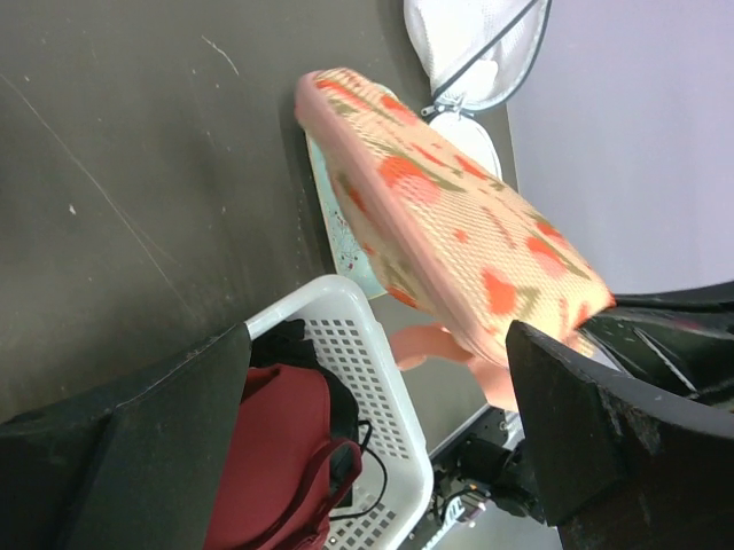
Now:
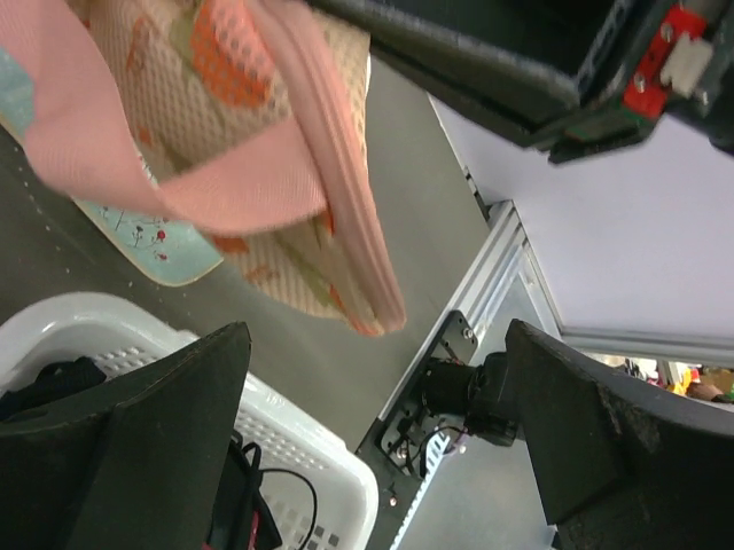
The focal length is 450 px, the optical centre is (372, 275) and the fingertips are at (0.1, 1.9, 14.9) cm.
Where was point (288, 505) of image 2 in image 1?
[360, 483]
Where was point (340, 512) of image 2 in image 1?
[400, 496]
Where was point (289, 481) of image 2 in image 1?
[370, 463]
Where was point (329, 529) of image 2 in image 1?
[389, 507]
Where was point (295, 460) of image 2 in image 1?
[384, 446]
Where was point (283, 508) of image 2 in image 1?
[357, 483]
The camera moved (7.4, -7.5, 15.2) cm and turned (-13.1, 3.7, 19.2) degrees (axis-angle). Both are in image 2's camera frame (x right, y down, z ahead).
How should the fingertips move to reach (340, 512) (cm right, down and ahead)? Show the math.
In image 1: (400, 496)
Lens distortion: small
Without the rotation = (400, 496) rotated by (13.1, -3.7, -19.2) degrees = (419, 366)
Disparity in y = 366 - 512 = -146 px
Pixels from centre = 366 - 275 = 91 px
Depth = (focal length * move down - pixels from centre * move ahead) / disparity = (450 * (-7.5) - 91 * 15.2) / (-146) = (-3375 - 1383.2) / (-146) = -4758.2 / (-146) = 32.6 cm
Right of the camera ≈ -2.4 cm
Down from the camera ≈ 17.4 cm
Offset = (right, down, depth) - fingertips = (-2.4, 17.4, 32.6) - (0.1, 1.9, 14.9) = (-2.5, 15.5, 17.7) cm
Between the fingers? no
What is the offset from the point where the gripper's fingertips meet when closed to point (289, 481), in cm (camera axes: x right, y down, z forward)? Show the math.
In image 1: (370, 463)
Lens distortion: small
Without the rotation = (370, 463) rotated by (13.1, -3.7, -19.2) degrees = (384, 348)
Disparity in y = 348 - 481 = -133 px
Pixels from centre = 348 - 275 = 73 px
Depth = (focal length * move down - pixels from centre * move ahead) / disparity = (450 * (-7.5) - 73 * 15.2) / (-133) = (-3375 - 1109.6) / (-133) = -4484.6 / (-133) = 33.7 cm
Right of the camera = (x - centre x) * depth / focal length = (289 - 372) * 33.7 / 450 = -6.2 cm
Down from the camera = (y - centre y) * depth / focal length = (481 - 275) * 33.7 / 450 = 15.4 cm
Offset = (right, down, depth) - fingertips = (-6.2, 15.4, 33.7) - (0.1, 1.9, 14.9) = (-6.3, 13.5, 18.8) cm
Between the fingers? no
